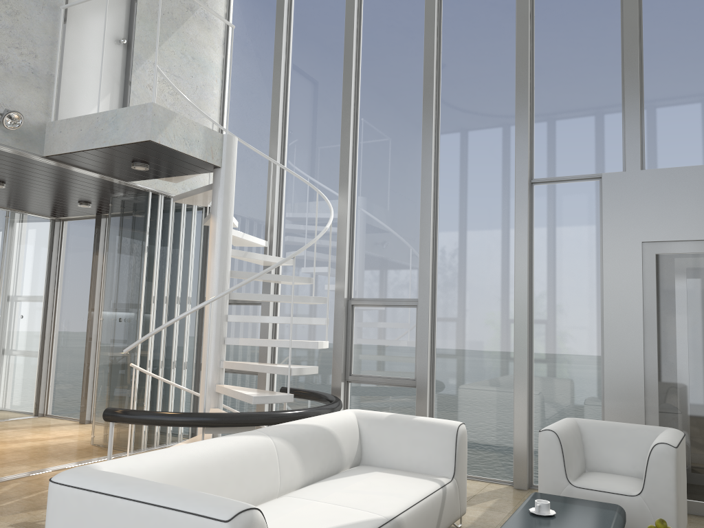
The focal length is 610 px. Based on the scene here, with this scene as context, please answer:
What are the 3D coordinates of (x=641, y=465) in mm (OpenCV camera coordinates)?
(1964, 1363, 4131)

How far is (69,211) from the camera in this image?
785 centimetres

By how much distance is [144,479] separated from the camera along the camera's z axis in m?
2.34

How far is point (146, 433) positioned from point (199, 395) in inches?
27.4

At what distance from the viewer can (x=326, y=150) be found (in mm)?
6627

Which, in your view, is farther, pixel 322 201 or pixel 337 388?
pixel 322 201

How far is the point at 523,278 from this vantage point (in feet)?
17.7

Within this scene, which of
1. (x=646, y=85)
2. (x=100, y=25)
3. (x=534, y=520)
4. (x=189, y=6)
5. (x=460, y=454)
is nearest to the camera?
(x=534, y=520)

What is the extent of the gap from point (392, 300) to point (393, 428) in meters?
1.95

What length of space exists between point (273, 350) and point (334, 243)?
1.35 m

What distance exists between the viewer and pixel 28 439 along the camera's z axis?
21.7 ft

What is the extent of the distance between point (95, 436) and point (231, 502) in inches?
197

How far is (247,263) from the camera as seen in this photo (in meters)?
6.95

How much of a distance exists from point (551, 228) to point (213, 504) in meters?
4.20

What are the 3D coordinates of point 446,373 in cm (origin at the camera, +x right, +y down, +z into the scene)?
(89, 103, 574)

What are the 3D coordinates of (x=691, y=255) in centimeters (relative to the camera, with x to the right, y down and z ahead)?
(269, -7, 483)

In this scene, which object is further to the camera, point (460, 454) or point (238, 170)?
point (238, 170)

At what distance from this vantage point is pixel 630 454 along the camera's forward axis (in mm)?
4180

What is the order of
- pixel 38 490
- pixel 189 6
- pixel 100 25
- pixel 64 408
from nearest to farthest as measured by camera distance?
pixel 38 490, pixel 100 25, pixel 189 6, pixel 64 408

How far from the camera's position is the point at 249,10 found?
290 inches

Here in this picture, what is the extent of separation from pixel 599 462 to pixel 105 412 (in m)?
3.48

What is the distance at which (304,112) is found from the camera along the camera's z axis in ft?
22.4

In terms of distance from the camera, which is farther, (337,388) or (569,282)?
(337,388)
